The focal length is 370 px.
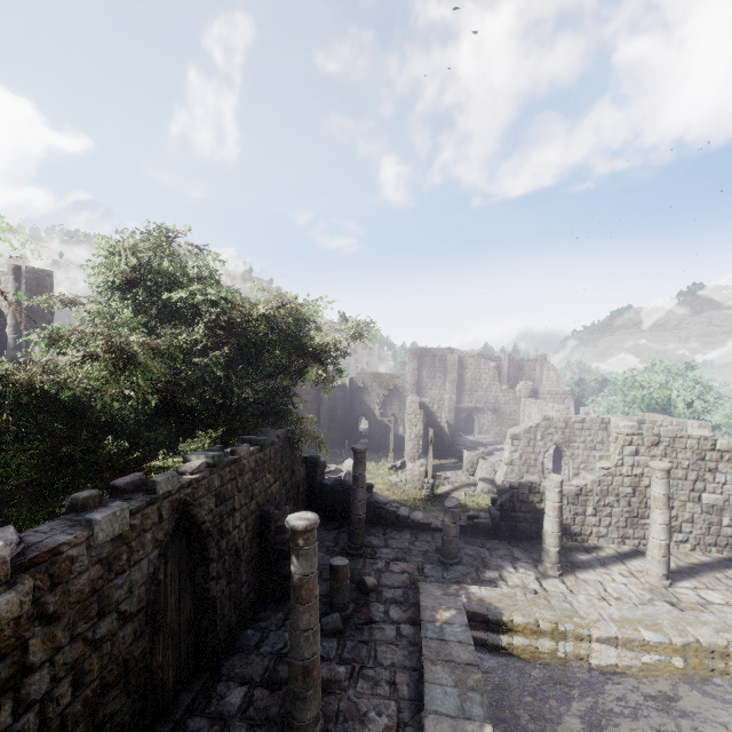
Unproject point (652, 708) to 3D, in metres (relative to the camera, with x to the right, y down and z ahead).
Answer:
(6.27, 7.49, 8.01)

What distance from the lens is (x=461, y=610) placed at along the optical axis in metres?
10.1

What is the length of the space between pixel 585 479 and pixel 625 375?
38.7 metres

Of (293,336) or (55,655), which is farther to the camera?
(293,336)

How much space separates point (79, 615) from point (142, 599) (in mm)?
1277

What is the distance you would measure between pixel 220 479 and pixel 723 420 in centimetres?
3745

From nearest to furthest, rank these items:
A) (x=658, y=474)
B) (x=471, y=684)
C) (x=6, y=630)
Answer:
(x=6, y=630)
(x=471, y=684)
(x=658, y=474)

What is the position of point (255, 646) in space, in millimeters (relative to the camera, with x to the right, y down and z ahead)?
(-2709, 6893, 8984)

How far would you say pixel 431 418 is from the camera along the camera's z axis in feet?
122

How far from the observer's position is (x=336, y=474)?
30.2 meters

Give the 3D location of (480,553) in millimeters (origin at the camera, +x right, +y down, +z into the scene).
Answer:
(4402, 7161, 14016)

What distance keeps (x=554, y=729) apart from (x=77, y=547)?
943 cm

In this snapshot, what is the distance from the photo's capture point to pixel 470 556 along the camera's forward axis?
45.1 ft

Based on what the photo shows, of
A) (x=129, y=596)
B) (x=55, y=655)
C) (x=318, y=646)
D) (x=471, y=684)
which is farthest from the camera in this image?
(x=471, y=684)

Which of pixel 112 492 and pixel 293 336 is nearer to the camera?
pixel 112 492

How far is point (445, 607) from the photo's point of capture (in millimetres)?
10203

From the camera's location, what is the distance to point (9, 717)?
160 inches

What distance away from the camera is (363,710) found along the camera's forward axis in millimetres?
7254

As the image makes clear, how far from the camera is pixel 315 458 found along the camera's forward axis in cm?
1606

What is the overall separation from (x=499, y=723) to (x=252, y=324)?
11.0 meters

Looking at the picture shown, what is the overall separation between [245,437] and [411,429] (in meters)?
22.6

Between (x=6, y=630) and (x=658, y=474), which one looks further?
(x=658, y=474)

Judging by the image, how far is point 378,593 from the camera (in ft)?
37.3
